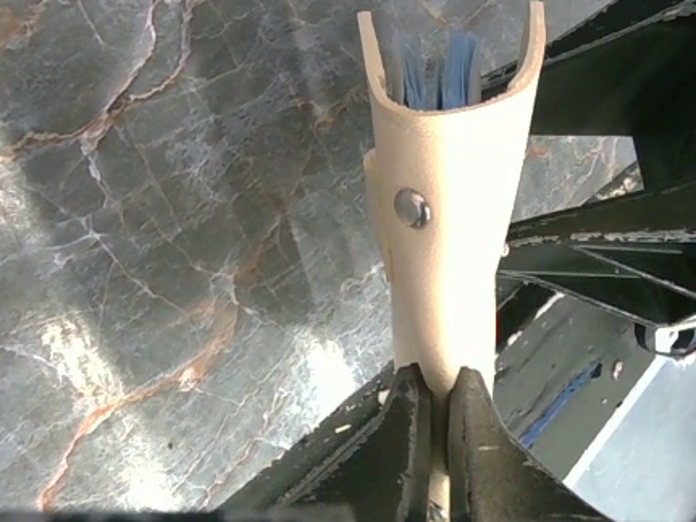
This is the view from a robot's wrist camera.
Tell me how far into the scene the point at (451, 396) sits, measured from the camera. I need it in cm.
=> 12.2 cm.
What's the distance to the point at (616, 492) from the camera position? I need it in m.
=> 0.438 m.
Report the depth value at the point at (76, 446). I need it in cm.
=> 17.4 cm.
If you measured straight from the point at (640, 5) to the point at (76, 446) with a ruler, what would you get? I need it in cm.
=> 18.5 cm.
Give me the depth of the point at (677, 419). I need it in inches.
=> 19.7 in.
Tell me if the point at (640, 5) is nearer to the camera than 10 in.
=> Yes.
